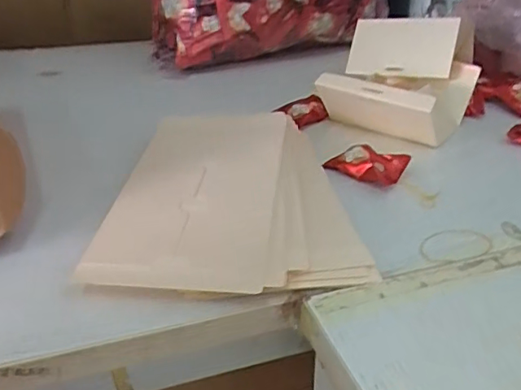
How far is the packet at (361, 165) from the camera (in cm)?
51.7
